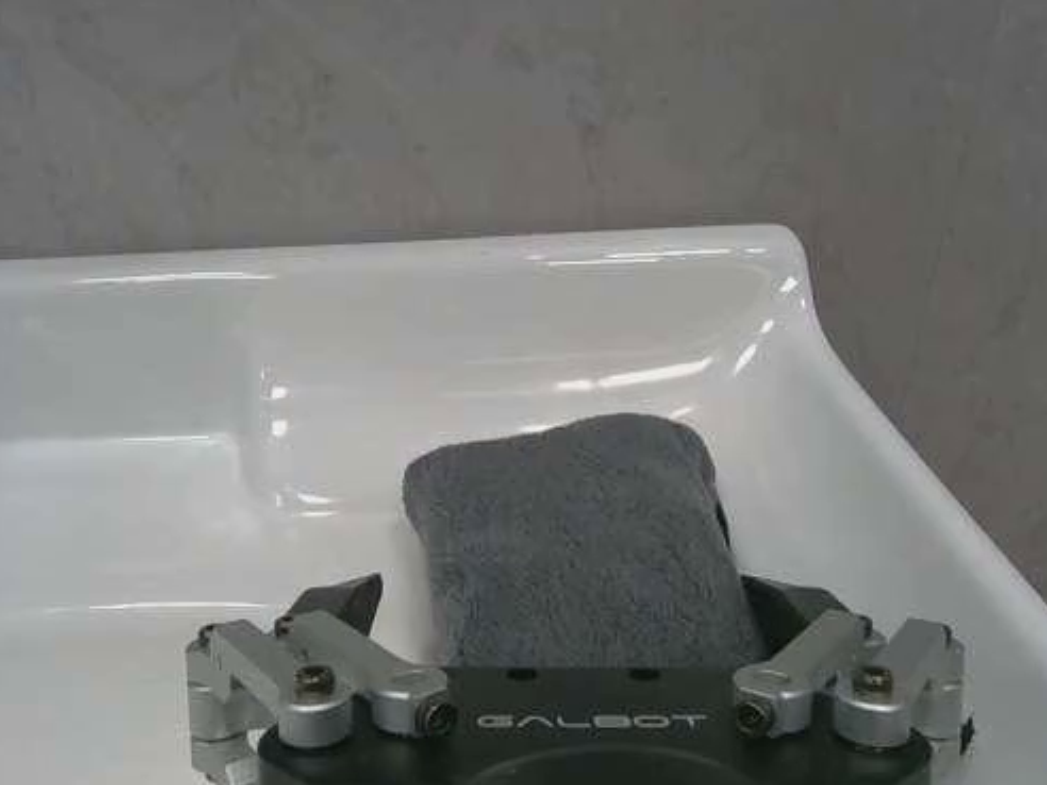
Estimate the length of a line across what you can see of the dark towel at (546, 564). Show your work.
Real size ≈ 7.6 cm
Edges: (433, 586), (724, 530)
Apparent size = sqrt((724 - 433)^2 + (586 - 530)^2) = 296 px
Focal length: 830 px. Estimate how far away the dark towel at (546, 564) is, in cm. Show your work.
Depth = focal length * real size / apparent size = 830 * 7.6 / 296 = 21.3 cm
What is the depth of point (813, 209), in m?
0.343
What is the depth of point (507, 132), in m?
0.313
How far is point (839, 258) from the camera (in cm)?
35.5
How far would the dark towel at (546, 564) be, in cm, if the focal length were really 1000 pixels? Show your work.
Depth = focal length * real size / apparent size = 1000 * 7.6 / 296 = 25.7 cm
